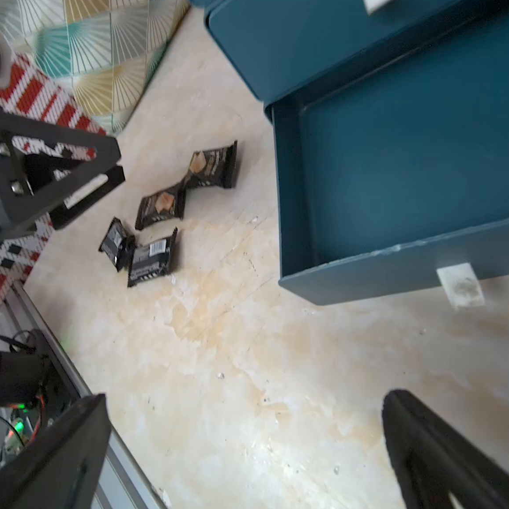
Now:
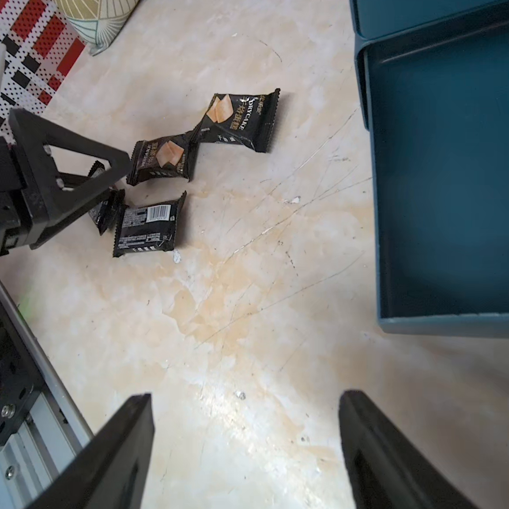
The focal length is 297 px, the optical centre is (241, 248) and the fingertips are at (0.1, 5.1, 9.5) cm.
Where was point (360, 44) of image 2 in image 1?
[264, 105]
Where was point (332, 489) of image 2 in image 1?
[287, 434]
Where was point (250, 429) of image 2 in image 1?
[228, 401]
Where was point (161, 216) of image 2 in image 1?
[160, 250]
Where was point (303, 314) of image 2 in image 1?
[263, 304]
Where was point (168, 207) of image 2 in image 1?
[164, 242]
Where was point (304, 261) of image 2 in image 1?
[262, 264]
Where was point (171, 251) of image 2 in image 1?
[168, 275]
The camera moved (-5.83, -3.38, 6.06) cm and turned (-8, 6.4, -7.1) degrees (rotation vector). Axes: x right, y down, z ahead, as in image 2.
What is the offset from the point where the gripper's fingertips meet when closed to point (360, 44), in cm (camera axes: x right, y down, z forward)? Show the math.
In image 1: (264, 105)
Lens distortion: small
Corrected for the turn = (264, 105) rotated by (8, -6.4, 7.1) degrees = (253, 53)
Disparity in x = 253 - 360 = -107 px
Pixels from centre = 253 - 241 = 12 px
Depth = (focal length · move right - pixels from centre · move ahead) / disparity = (297 · (-5.83) - 12 · 6.06) / (-107) = (-1731.51 - 72.72) / (-107) = -1804.23 / (-107) = 16.9 cm
Right of the camera ≈ 6.8 cm
Down from the camera ≈ -10.9 cm
From the fingertips = (right, down, depth) - fingertips = (6.8, -10.9, 16.9) - (0.1, 5.1, 9.5) = (6.7, -16.0, 7.4) cm
If I closed now, would that point be between the fingertips? no
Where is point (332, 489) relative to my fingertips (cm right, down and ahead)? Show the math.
In image 1: (287, 434)
Lens distortion: small
Corrected for the turn = (287, 434) rotated by (8, -6.4, 7.1) degrees = (232, 382)
Disparity in y = 382 - 489 = -107 px
Pixels from centre = 382 - 248 = 134 px
Depth = (focal length · move down - pixels from centre · move ahead) / disparity = (297 · (-3.38) - 134 · 6.06) / (-107) = (-1003.86 - 812.04) / (-107) = -1815.9 / (-107) = 17.0 cm
Right of the camera ≈ 5.2 cm
Down from the camera ≈ 12.9 cm
From the fingertips = (right, down, depth) - fingertips = (5.2, 12.9, 17.0) - (0.1, 5.1, 9.5) = (5.1, 7.8, 7.5) cm
If I closed now, would that point be between the fingertips? no
